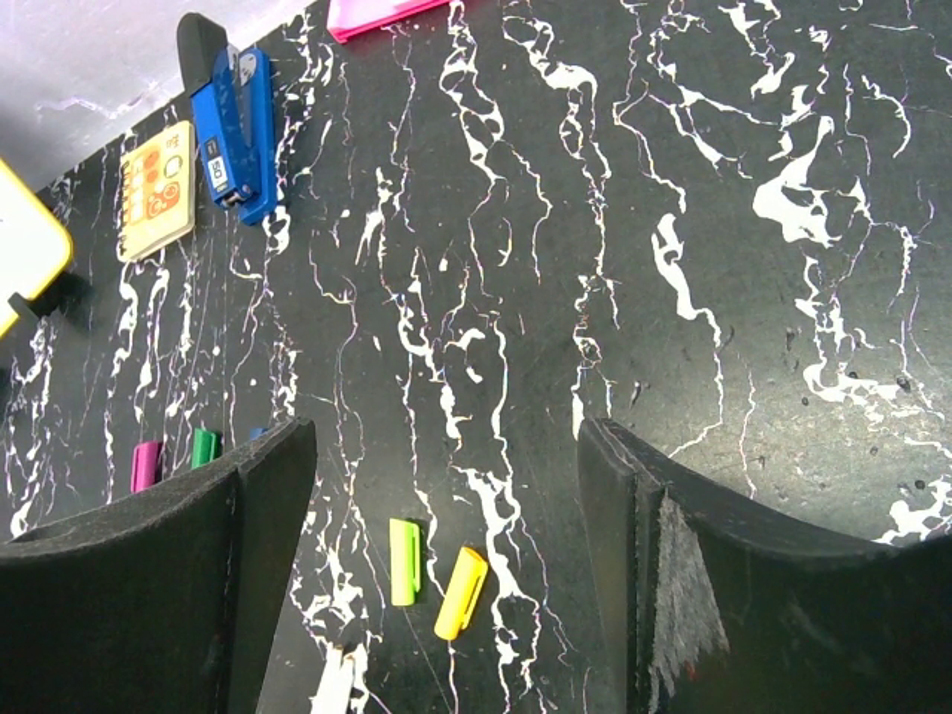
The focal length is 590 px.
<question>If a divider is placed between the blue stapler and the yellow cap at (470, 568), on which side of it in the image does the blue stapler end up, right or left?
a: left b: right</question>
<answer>a</answer>
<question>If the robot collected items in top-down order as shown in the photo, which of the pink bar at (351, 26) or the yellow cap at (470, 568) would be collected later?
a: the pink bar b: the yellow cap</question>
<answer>b</answer>
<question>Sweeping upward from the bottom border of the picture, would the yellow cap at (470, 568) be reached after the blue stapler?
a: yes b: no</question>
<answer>b</answer>
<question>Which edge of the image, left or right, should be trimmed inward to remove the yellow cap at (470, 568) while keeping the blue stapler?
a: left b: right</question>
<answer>b</answer>
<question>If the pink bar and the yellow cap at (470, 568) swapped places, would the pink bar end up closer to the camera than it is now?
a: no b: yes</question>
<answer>b</answer>
